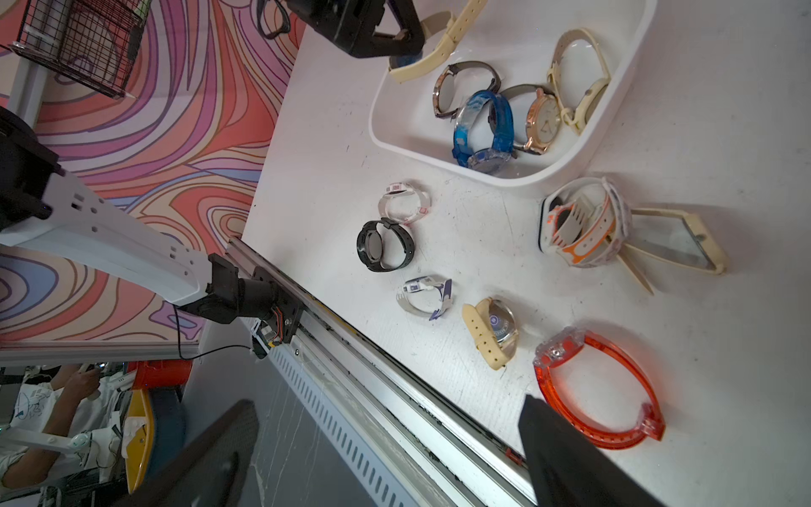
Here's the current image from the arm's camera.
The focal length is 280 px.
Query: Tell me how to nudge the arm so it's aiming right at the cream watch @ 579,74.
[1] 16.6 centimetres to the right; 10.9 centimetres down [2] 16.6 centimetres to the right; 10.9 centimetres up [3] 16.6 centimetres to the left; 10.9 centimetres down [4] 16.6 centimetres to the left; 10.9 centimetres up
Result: 2
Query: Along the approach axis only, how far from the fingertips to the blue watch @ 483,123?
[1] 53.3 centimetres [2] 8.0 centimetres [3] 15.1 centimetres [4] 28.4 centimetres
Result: 4
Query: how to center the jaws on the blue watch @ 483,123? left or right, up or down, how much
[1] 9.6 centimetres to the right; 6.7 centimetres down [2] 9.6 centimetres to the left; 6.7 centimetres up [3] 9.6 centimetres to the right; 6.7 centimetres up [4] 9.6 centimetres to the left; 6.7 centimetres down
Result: 3
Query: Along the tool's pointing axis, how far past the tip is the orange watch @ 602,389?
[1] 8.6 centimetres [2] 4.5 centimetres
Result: 1
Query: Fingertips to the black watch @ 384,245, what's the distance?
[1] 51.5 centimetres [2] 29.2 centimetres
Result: 2
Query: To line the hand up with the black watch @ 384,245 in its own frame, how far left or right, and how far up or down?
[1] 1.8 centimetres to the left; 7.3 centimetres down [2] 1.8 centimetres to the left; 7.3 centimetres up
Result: 1
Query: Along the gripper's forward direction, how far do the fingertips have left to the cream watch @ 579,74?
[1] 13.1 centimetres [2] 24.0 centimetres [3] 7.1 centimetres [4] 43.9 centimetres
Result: 2
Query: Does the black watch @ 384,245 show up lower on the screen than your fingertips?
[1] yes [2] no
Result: 2
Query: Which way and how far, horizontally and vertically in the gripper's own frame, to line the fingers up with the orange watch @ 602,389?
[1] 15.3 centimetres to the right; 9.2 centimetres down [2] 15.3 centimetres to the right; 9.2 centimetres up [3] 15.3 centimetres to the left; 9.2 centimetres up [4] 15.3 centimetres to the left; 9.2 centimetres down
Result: 1
